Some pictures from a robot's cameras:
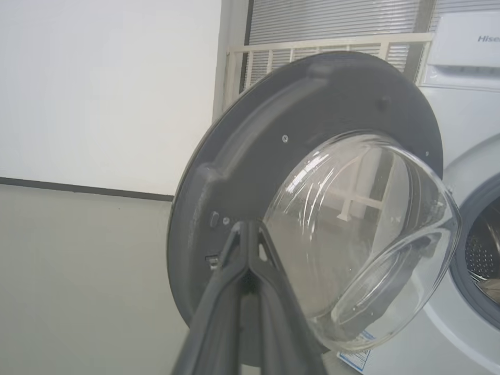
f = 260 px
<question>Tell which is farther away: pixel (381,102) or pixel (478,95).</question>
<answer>Pixel (478,95) is farther.</answer>
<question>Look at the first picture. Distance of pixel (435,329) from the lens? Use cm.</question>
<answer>It's 48.5 cm away.</answer>
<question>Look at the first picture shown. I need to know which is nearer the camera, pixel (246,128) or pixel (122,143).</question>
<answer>Pixel (246,128) sits closer.</answer>
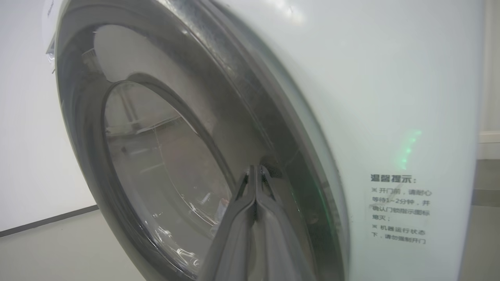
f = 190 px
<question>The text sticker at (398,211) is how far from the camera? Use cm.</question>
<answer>11.8 cm, roughly.</answer>
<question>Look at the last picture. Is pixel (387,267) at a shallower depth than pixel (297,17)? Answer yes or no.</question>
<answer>No.</answer>
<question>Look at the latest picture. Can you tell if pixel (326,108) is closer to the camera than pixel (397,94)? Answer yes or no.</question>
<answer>No.</answer>
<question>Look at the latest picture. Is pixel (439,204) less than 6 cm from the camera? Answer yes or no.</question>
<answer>No.</answer>
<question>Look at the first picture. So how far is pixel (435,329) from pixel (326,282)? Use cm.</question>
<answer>I get 41.3 cm.</answer>
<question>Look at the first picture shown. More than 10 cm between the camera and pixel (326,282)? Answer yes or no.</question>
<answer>Yes.</answer>
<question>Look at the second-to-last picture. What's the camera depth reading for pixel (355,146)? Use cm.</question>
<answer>Looks like 28.4 cm.</answer>
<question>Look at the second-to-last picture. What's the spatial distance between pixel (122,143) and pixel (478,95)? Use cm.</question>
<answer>They're about 164.9 cm apart.</answer>
